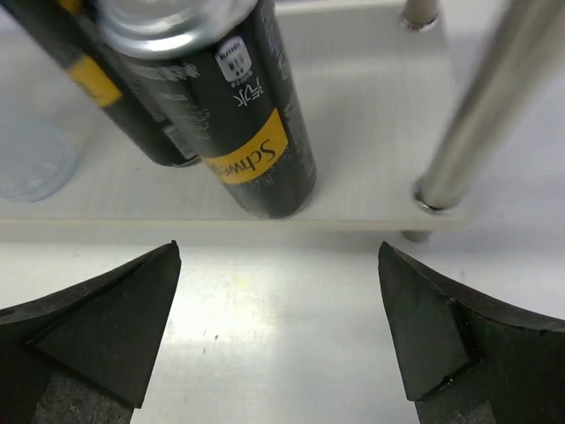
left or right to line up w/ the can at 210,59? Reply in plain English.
Compared with the jaws, the can at 210,59 is off to the left.
